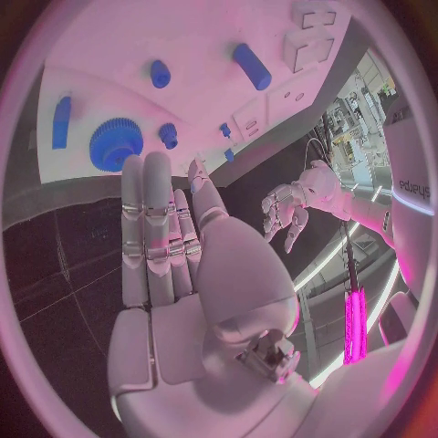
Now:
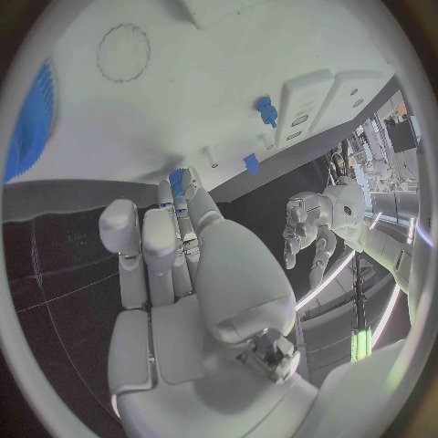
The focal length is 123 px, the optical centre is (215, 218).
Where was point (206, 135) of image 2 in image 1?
[197, 147]
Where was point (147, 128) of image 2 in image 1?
[171, 150]
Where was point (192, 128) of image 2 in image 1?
[190, 146]
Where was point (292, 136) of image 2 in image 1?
[252, 133]
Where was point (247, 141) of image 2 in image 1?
[222, 143]
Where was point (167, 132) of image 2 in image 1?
[179, 150]
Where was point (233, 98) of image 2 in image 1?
[206, 130]
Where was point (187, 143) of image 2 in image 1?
[188, 152]
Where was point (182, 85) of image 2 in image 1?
[185, 133]
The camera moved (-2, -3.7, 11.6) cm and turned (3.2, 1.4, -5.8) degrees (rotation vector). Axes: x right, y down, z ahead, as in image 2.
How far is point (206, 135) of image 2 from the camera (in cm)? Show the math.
In image 1: (197, 147)
Lens distortion: too large to triangulate
Depth by eye ~ 10.4 cm
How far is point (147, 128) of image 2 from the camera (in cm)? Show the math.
In image 1: (171, 150)
Lens distortion: too large to triangulate
Depth by eye ~ 6.7 cm
